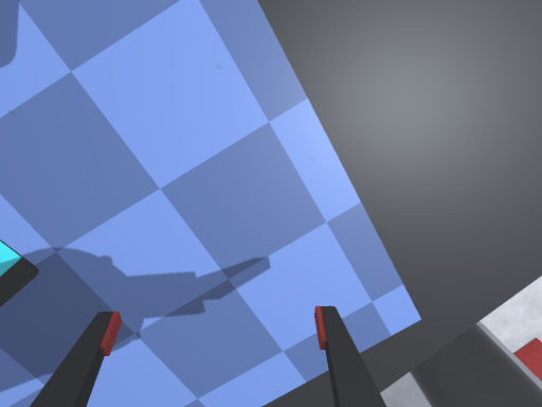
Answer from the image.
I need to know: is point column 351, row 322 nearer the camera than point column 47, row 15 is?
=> no
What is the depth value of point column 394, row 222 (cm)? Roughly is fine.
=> 17 cm
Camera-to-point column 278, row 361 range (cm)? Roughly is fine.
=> 19 cm
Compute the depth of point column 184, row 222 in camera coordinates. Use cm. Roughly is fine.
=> 16 cm
